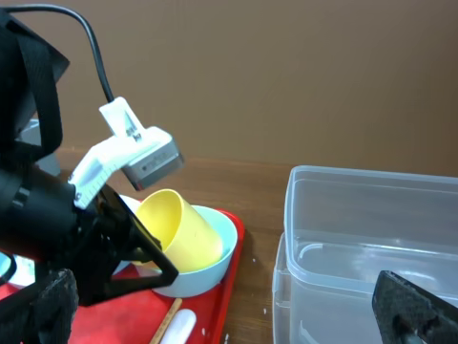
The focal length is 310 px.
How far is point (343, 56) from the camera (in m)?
0.525
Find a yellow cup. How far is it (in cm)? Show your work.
Position in the image: (191, 242)
Edge pixels: (150, 196), (209, 265)
Size in pixels = sqrt((209 - 150)^2 + (265 - 196)^2) = 91 px
True size: about 9.7 cm
Depth = focal length * true size / size in pixels = 310 * 9.7 / 91 = 33.0 cm
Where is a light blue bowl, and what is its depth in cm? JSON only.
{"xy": [195, 282], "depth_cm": 30.6}
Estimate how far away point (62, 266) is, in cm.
19.5
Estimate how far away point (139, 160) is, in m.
0.210
